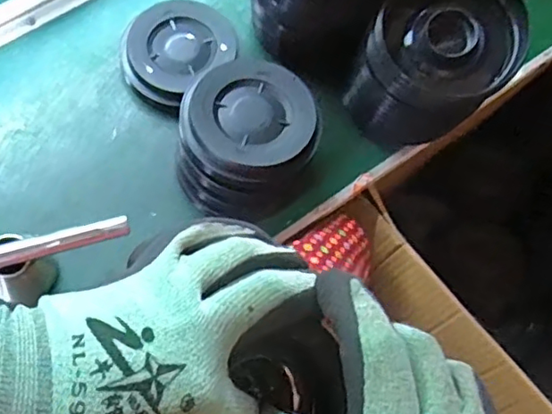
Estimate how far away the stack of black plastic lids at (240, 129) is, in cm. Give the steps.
Edge pixels: (248, 58), (248, 220)
Actual size ≈ 15.1 cm
Size in pixels = 220 - 58 = 162 px
Focal length ≈ 590 px
Distance = focal length · actual size / size in pixels = 590 · 15.1 / 162 = 55.0 cm
